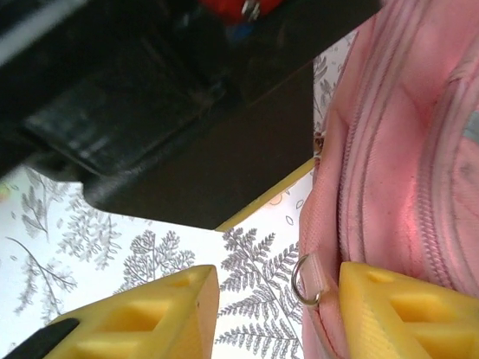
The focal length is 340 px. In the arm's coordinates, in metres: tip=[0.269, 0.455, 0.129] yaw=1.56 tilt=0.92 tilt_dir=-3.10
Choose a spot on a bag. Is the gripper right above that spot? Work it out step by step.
Bag: pixel (430, 191)
Spot straight below the gripper: (291, 303)
Error right in the picture: about 0.047 m
Error up in the picture: about 0.025 m
Picture right, in the arm's axes = (cos(yaw), sin(yaw)) = (cos(1.56), sin(1.56)) = (0.011, 1.000)
Picture up, in the arm's axes = (-sin(yaw), cos(yaw)) = (-1.000, 0.011)
Move = error right * picture right + error up * picture up = 0.047 * (0.011, 1.000) + 0.025 * (-1.000, 0.011) = (-0.024, 0.047) m
Target = tip + move = (0.269, 0.455) + (-0.024, 0.047) = (0.245, 0.502) m
Distance to move = sqrt((-0.024)^2 + 0.047^2) = 0.053 m
Lined up (within 0.02 m)? 0.053 >= 0.02, so no
